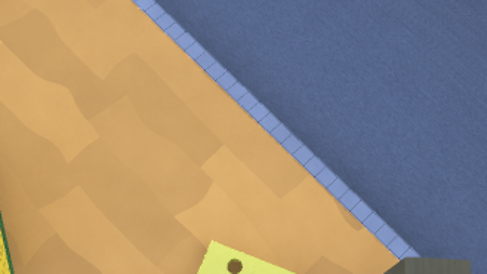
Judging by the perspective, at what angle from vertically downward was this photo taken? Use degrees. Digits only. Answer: 24
